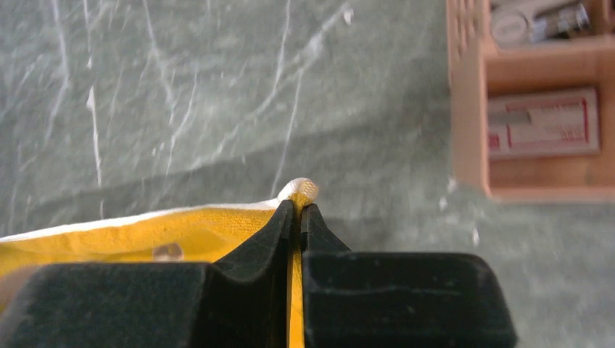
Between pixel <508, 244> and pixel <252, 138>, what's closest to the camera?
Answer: Pixel <508, 244>
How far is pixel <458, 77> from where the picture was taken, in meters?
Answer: Roughly 0.195m
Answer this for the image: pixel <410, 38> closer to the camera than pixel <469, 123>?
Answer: No
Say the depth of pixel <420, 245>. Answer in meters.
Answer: Roughly 0.230m
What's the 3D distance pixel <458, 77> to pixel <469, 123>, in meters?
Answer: Roughly 0.046m
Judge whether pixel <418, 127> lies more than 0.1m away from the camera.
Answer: Yes
